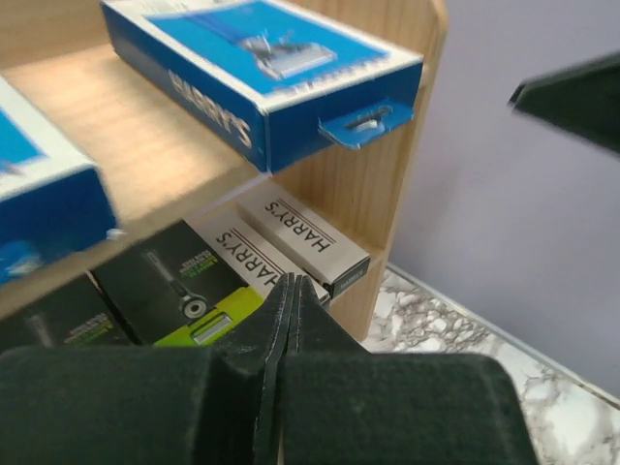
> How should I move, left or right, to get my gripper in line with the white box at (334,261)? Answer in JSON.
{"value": "right"}
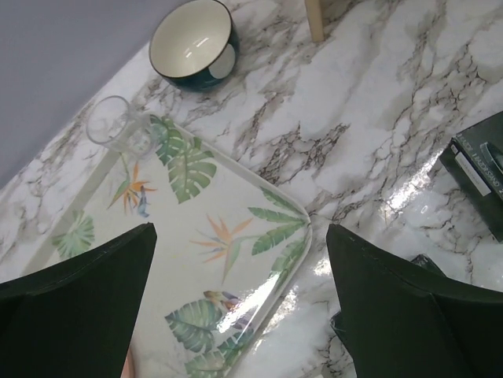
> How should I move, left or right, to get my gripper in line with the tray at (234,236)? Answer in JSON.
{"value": "left"}
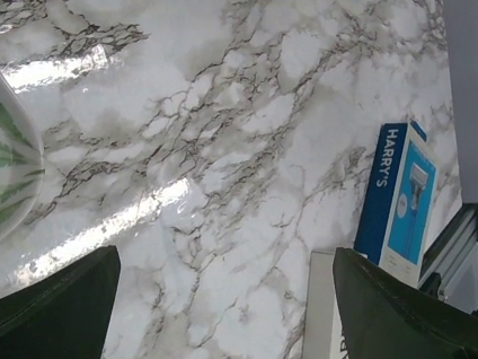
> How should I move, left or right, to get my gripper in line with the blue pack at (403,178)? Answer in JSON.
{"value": "right"}
